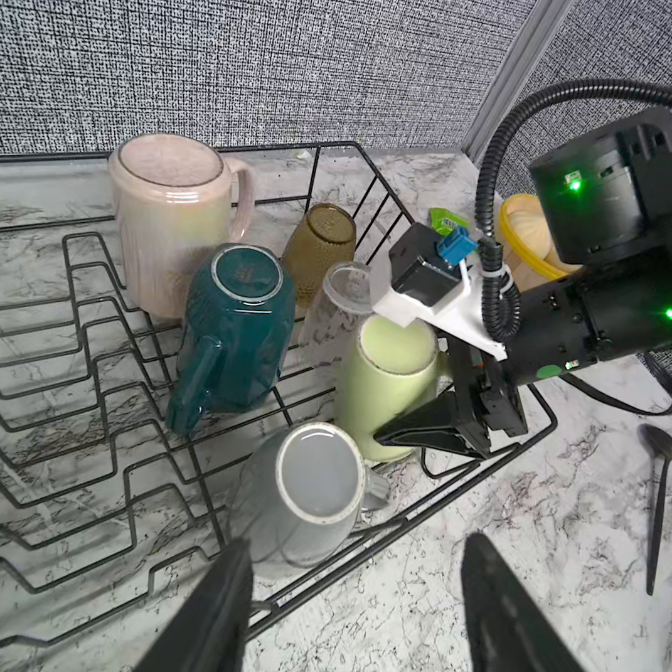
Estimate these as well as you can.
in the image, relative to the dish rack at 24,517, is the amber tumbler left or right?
right
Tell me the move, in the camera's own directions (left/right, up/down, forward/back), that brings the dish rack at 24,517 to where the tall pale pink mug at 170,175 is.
8.7 cm to the right, 21.6 cm up, 2.0 cm forward
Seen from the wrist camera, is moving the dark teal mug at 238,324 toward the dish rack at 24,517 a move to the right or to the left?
left
